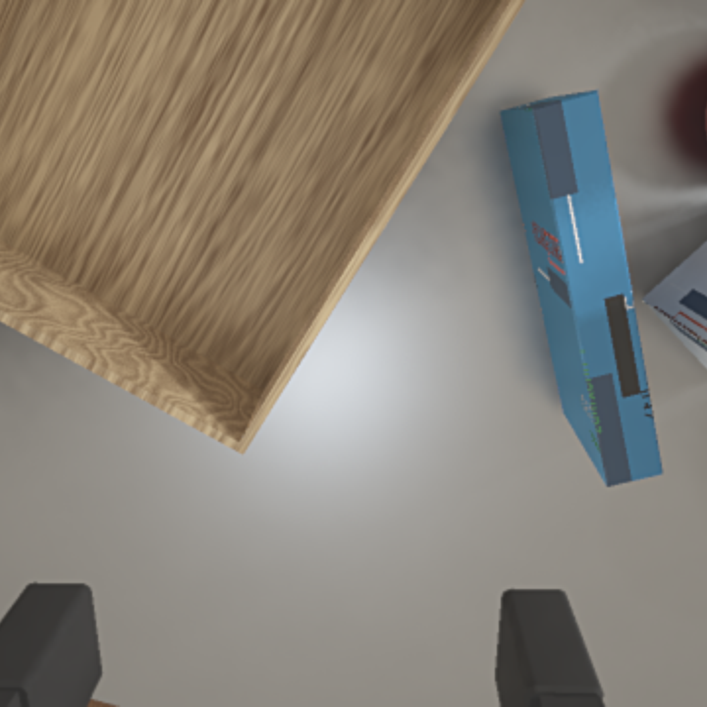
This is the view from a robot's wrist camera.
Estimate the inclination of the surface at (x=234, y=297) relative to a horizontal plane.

about 0°

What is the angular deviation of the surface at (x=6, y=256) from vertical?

about 1°

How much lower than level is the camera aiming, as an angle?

about 72°

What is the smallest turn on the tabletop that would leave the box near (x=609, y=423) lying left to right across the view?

about 74°

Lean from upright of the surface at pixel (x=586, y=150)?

about 90°

